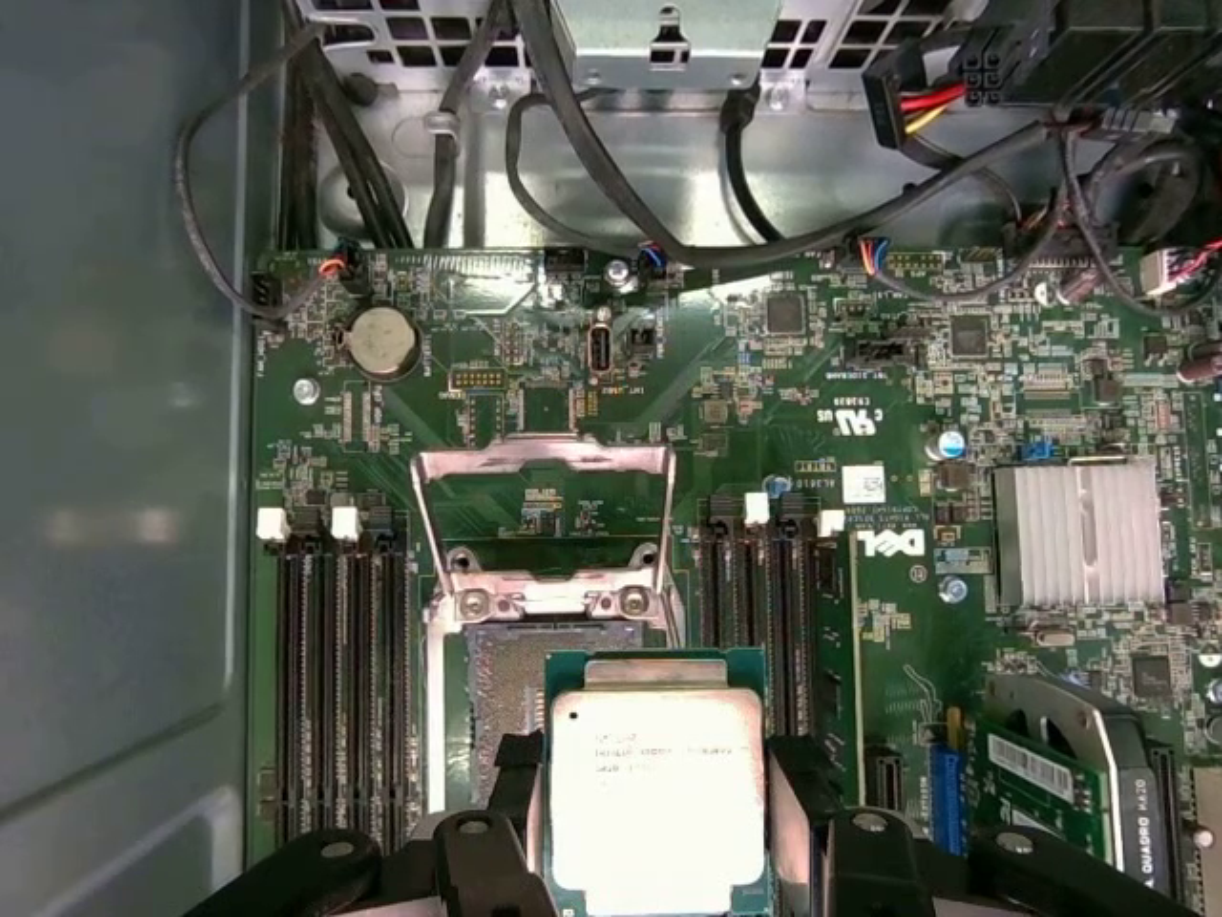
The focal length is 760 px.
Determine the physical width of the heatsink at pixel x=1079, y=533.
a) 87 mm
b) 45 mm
b)
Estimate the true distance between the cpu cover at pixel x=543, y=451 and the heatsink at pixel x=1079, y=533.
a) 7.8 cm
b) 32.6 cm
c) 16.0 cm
c)
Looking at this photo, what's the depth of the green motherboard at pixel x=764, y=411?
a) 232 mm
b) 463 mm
a)
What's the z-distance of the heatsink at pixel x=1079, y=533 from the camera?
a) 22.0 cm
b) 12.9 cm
a)
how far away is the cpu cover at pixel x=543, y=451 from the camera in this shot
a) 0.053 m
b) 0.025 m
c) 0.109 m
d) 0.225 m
d)
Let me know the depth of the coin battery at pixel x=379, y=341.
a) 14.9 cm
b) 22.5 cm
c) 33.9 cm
b)
